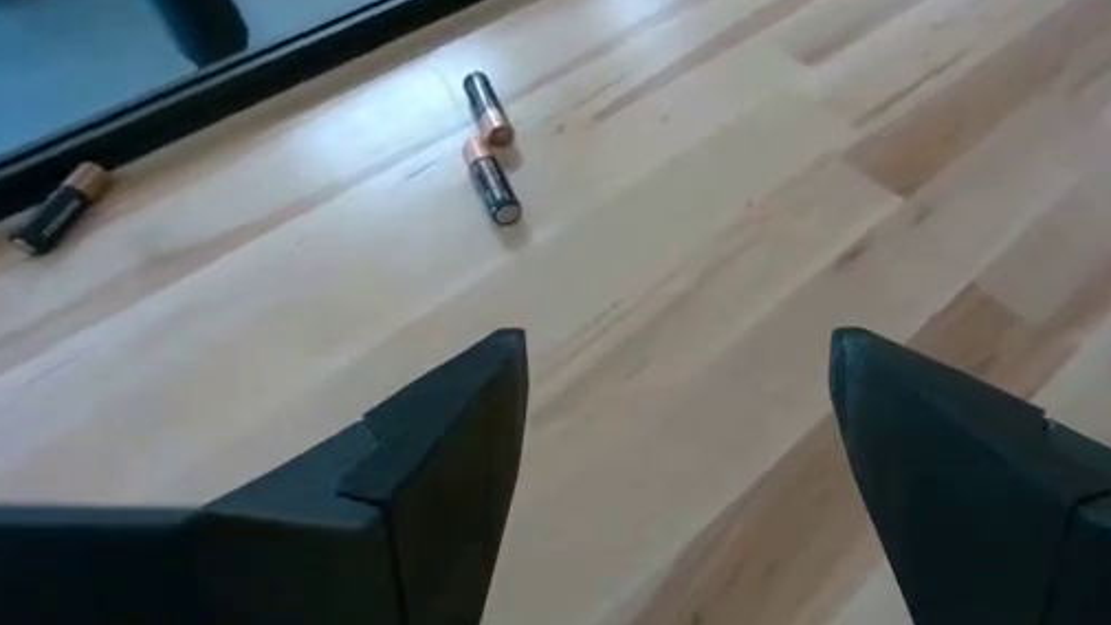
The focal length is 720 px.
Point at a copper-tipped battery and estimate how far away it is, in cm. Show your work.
Position in the image: (84, 185)
Edge pixels: (24, 250), (102, 168)
Apparent size = sqrt((102 - 24)**2 + (250 - 168)**2) = 113 px
Actual size ~ 4.8 cm
Depth = focal length * actual size / apparent size = 720 * 4.8 / 113 = 30.6 cm
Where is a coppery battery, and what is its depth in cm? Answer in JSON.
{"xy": [491, 119], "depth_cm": 34.5}
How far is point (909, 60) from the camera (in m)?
0.38
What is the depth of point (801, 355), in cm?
26.7
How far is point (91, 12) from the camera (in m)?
2.17
